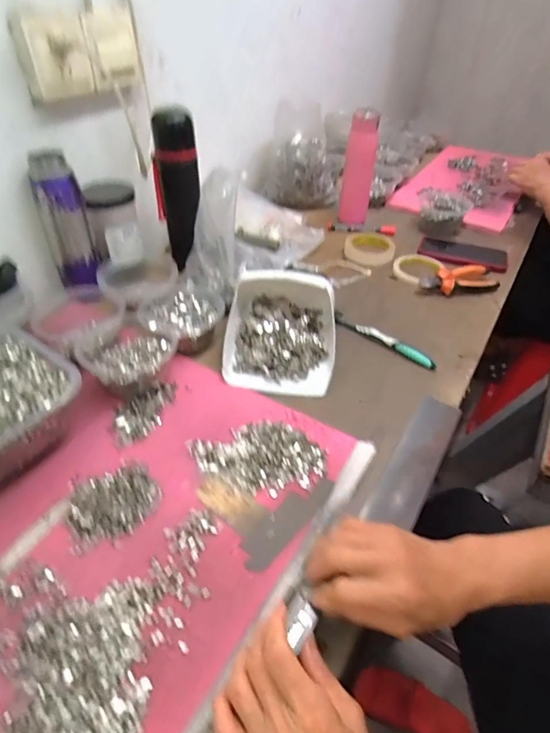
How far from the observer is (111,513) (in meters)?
0.410

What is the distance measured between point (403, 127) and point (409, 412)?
1120 mm

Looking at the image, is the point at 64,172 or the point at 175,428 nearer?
the point at 175,428

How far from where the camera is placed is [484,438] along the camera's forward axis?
2.863 ft

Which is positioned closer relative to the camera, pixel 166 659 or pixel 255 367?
pixel 166 659

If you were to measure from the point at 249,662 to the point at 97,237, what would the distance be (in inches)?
24.10

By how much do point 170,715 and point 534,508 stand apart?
1.687ft

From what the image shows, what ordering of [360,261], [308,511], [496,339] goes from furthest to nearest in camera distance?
[496,339], [360,261], [308,511]

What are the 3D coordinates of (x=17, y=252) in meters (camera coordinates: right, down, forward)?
(-0.375, -0.166, 0.616)

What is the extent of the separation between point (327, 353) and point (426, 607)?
350mm

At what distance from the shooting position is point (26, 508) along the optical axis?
1.401ft

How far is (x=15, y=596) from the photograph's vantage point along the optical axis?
36.0 centimetres

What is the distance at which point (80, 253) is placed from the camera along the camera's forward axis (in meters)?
0.644

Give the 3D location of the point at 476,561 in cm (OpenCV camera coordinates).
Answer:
(16.3, 15.8, 34.3)

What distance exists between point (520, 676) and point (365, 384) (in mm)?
380

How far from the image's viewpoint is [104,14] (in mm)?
592

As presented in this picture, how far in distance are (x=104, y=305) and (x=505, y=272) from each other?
2.372ft

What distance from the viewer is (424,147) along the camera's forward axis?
1283 mm

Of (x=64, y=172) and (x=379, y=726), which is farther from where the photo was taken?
(x=379, y=726)

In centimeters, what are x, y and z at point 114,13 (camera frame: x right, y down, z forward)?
(-22.9, -50.3, 60.2)

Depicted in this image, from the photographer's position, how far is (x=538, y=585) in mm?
333

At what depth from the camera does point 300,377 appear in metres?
0.572

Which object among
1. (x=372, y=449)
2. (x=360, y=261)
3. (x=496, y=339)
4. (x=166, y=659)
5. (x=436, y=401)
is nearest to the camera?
(x=166, y=659)
